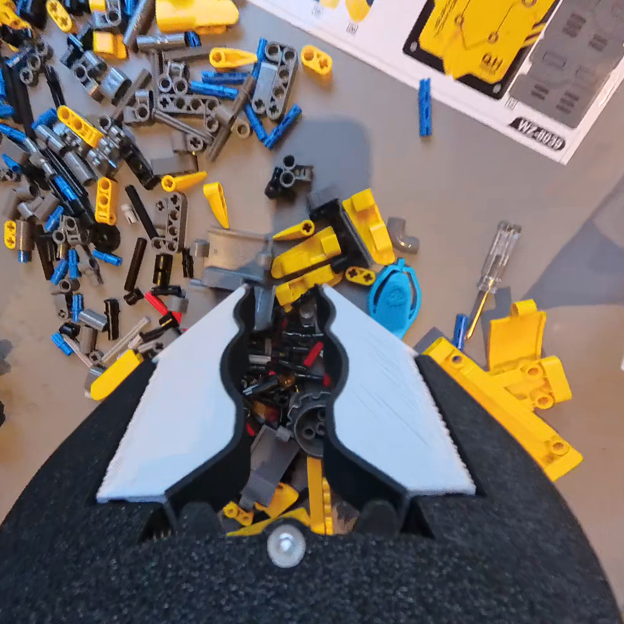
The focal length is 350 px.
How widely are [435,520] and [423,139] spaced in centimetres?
16.8

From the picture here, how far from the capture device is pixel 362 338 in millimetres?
105

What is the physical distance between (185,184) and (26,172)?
89mm

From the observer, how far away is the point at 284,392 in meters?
0.193

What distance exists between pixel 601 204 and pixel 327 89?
141 mm

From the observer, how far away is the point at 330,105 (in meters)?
0.174

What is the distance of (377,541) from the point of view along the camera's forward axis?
5.2 centimetres

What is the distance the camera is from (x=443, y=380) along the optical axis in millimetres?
90

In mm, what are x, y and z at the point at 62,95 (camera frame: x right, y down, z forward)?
(-132, -113, 178)

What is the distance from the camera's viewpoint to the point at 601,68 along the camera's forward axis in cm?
16.7

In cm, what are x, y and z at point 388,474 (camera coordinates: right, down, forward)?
(1.4, 3.1, 6.6)

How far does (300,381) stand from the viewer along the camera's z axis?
191 mm

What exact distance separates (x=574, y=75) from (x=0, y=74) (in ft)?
0.908

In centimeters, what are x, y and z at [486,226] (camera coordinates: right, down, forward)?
(8.5, -4.1, 17.9)

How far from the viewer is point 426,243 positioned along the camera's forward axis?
7.15 inches

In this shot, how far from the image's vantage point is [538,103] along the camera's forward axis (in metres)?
0.170

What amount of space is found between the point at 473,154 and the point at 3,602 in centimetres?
21.1

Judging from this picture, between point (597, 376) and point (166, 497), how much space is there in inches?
8.42
